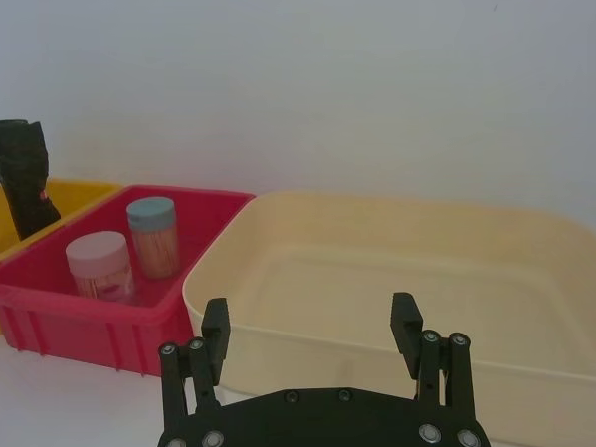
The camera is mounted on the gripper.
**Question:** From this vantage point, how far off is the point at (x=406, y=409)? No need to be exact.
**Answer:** About 108 millimeters.

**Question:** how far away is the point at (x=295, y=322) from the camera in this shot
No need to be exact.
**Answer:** About 391 millimeters.

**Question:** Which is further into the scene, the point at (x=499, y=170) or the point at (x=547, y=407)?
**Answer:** The point at (x=499, y=170).

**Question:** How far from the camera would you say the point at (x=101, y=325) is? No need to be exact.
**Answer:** About 311 millimeters.

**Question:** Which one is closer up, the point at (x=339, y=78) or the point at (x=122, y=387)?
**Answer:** The point at (x=122, y=387).

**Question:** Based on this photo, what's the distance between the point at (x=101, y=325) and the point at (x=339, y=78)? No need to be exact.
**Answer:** About 358 millimeters.

